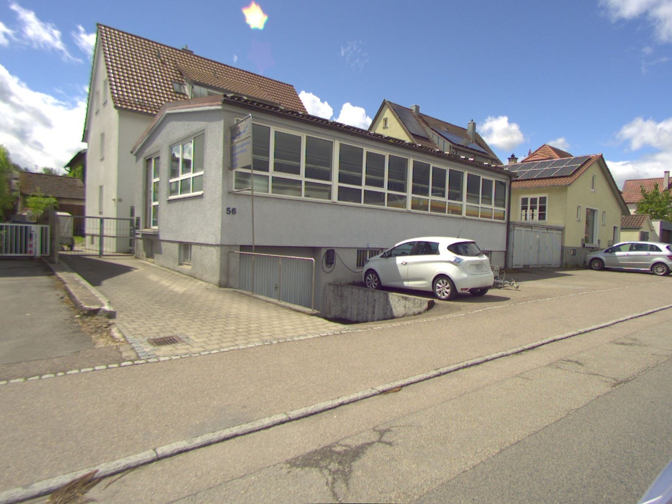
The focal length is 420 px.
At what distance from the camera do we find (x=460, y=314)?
8.24 metres

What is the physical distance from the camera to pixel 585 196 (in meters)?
23.2

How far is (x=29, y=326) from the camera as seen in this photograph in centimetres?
590

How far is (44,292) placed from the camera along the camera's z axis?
7.99 meters

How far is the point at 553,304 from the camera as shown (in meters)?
9.62

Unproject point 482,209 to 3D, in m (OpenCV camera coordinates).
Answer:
(7.14, -1.98, 19.98)

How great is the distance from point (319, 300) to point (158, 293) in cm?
480

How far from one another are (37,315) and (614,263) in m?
23.8

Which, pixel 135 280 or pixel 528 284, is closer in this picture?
pixel 135 280

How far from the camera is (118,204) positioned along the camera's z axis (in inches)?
788

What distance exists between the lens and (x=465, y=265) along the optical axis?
32.9 feet

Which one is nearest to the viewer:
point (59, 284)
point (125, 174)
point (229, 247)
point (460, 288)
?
point (59, 284)

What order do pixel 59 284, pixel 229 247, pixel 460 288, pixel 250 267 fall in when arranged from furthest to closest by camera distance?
1. pixel 250 267
2. pixel 229 247
3. pixel 460 288
4. pixel 59 284

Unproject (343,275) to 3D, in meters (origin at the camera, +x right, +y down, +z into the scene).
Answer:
(0.24, 0.71, 13.24)

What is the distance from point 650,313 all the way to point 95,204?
25.8m

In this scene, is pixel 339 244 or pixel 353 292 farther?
pixel 339 244

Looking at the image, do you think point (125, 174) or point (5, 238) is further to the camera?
point (125, 174)

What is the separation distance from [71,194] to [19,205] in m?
4.13

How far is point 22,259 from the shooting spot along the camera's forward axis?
41.4 feet

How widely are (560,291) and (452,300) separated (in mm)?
4037

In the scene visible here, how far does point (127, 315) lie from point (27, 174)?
43998 mm

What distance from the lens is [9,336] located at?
18.0 feet

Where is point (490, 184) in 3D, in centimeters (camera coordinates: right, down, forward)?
(751, -316, 1985)
